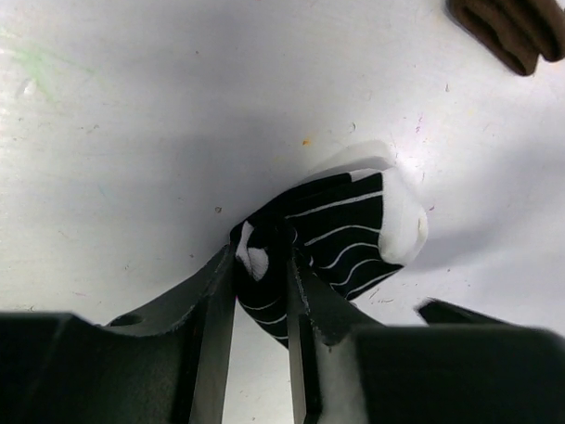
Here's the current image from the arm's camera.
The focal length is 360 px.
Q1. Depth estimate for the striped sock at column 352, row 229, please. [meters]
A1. 0.156 meters

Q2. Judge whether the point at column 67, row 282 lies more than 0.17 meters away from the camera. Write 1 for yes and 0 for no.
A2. 0

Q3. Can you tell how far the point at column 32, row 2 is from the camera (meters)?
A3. 0.088 meters

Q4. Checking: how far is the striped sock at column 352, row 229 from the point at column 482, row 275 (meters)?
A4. 0.172 meters

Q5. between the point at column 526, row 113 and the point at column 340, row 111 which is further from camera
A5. the point at column 526, row 113

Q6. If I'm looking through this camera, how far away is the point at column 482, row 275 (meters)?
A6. 0.272 meters

